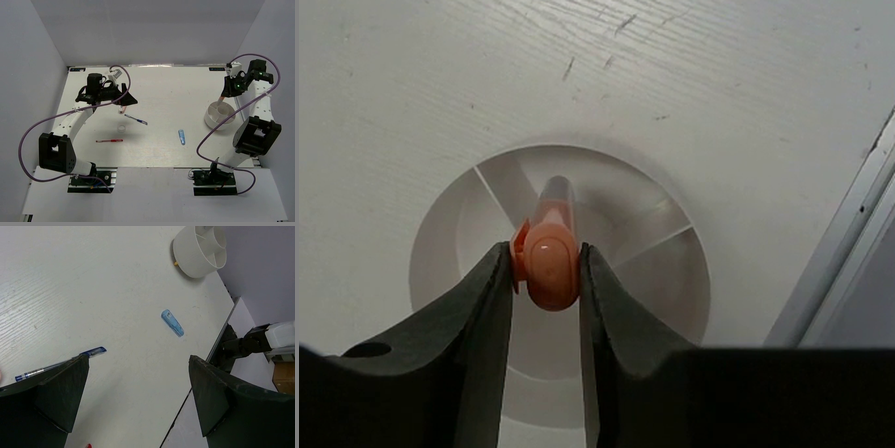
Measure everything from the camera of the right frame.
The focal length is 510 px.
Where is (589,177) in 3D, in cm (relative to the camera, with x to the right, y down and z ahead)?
(-0.4, -2.3, 25.0)

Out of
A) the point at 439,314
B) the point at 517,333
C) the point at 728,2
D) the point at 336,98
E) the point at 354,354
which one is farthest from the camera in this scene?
the point at 336,98

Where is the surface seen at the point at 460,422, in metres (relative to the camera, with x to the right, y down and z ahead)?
(-0.024, 0.035, 0.091)

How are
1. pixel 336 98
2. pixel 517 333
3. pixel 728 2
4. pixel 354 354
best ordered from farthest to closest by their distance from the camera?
1. pixel 336 98
2. pixel 728 2
3. pixel 517 333
4. pixel 354 354

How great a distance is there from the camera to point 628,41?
30.4 cm

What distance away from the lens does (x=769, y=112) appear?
1.024 feet

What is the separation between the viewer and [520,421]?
0.871ft

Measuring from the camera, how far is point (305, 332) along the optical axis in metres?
0.368

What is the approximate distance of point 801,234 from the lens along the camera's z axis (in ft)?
1.087

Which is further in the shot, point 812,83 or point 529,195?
point 812,83

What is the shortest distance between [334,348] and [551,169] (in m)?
0.240

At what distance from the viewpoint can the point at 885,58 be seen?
30.1 cm

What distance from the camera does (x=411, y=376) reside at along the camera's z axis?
0.204 ft

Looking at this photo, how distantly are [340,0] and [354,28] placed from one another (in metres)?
0.019

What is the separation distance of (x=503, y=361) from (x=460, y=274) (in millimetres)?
181

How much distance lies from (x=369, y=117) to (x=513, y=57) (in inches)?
4.09

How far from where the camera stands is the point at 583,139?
0.322 metres

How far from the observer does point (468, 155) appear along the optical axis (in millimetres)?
327

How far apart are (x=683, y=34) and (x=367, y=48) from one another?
0.197 m

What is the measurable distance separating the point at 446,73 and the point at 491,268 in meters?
0.227

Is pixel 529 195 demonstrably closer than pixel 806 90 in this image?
Yes

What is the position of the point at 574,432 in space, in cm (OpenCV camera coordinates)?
(-1.7, 15.1, 37.8)

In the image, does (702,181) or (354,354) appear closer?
(354,354)
